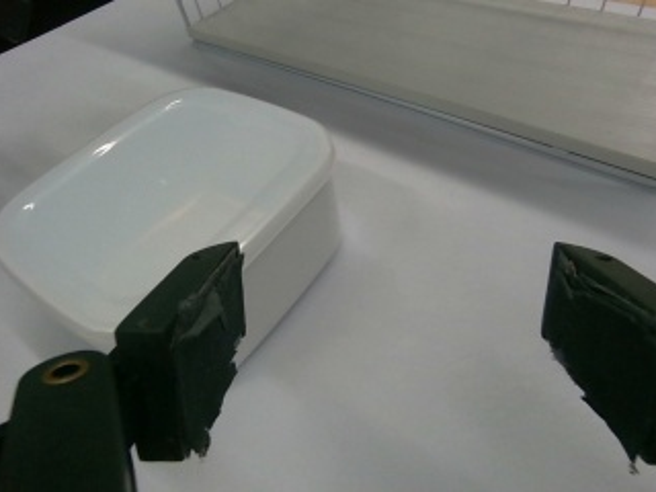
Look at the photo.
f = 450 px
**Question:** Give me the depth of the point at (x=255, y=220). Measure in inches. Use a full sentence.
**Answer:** The distance from the camera to the point at (x=255, y=220) is 6.6 inches.

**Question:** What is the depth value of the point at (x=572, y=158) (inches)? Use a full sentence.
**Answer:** The point at (x=572, y=158) has a depth from the camera of 9.5 inches.

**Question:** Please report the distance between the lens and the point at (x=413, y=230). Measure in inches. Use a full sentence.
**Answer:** The distance from the camera to the point at (x=413, y=230) is 9.1 inches.

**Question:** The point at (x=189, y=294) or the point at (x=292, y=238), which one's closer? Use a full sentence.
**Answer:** Measured from the camera, the closer of the point at (x=292, y=238) and the point at (x=189, y=294) is the point at (x=189, y=294).

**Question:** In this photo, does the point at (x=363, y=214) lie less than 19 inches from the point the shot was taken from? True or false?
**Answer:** True

